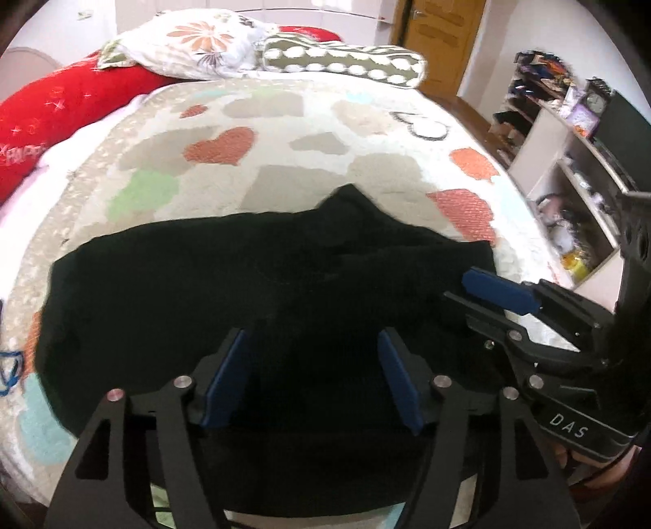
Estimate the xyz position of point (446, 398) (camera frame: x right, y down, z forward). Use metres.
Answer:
(0.041, 0.041, 0.062)

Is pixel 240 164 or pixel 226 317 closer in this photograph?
pixel 226 317

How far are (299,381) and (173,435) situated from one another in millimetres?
87

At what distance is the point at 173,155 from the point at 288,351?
27.9 centimetres

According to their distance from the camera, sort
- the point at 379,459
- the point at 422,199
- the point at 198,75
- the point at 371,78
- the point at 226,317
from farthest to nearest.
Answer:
the point at 371,78, the point at 198,75, the point at 422,199, the point at 226,317, the point at 379,459

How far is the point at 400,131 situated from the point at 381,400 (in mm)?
354

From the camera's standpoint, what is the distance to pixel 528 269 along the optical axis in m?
0.21

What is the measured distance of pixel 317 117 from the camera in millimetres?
321

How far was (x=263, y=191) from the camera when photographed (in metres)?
0.23

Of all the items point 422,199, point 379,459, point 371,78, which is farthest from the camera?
point 371,78

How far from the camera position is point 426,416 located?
0.06m

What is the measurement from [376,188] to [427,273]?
0.383 feet

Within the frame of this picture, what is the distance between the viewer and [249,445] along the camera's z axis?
0.10 meters

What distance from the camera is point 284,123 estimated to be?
12.01 inches

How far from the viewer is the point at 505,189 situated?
282 mm

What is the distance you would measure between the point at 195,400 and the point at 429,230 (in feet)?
0.69

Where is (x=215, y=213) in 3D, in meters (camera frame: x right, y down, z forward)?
(-0.088, -0.048, 0.210)

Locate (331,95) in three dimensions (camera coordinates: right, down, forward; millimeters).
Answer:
(34, -315, 383)

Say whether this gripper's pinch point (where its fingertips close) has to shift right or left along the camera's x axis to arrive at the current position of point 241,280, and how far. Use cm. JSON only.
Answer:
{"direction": "left", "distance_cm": 4.6}

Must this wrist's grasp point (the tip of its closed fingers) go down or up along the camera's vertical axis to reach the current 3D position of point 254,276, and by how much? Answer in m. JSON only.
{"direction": "up", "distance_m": 0.028}

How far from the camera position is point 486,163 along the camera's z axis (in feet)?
0.99

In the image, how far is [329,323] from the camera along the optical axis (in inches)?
5.74

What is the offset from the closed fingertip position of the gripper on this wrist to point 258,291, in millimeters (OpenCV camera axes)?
(-34, -19, 23)

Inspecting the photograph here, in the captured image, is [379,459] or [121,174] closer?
[379,459]

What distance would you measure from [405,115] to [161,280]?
1.411 feet

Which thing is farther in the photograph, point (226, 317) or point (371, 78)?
point (371, 78)

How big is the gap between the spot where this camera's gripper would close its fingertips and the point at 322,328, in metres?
0.01
